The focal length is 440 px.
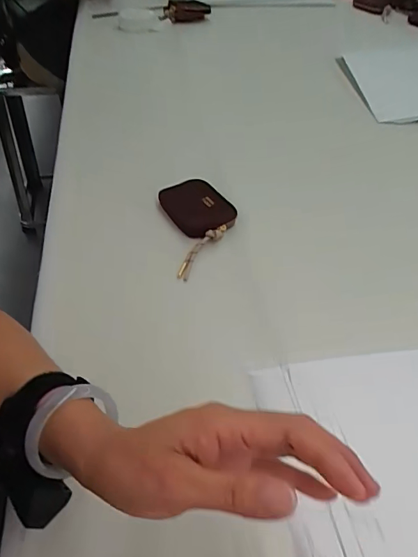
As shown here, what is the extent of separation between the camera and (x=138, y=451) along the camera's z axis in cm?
23.9

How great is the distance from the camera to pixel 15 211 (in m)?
1.930

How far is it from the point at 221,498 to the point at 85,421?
0.340 ft

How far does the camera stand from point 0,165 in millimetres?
1904

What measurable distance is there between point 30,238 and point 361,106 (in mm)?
1515

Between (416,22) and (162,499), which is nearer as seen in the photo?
(162,499)

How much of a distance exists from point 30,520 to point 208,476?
0.532 feet

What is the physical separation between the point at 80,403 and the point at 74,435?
3.3cm

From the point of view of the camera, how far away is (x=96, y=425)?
10.69 inches

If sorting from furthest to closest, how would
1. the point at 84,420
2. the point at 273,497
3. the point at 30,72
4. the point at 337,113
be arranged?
1. the point at 30,72
2. the point at 337,113
3. the point at 84,420
4. the point at 273,497

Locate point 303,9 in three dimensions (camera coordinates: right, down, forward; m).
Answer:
(0.313, -0.887, 1.434)

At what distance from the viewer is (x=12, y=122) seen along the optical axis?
76.53 inches

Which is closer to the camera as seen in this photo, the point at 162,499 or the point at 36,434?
the point at 162,499

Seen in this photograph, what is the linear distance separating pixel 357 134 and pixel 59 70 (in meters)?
1.049

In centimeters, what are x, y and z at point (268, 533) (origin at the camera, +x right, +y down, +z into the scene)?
(4.7, 20.4, 34.8)

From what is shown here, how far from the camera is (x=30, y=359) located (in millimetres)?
359

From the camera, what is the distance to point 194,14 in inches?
48.42

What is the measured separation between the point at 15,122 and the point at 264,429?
2092mm

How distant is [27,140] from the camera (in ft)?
6.731

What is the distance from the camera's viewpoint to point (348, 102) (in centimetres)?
94.3

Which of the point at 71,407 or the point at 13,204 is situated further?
the point at 13,204

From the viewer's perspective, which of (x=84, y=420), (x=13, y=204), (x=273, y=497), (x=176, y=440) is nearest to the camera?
(x=273, y=497)

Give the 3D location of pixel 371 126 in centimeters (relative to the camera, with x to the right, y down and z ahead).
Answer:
(36.3, -34.0, 97.2)
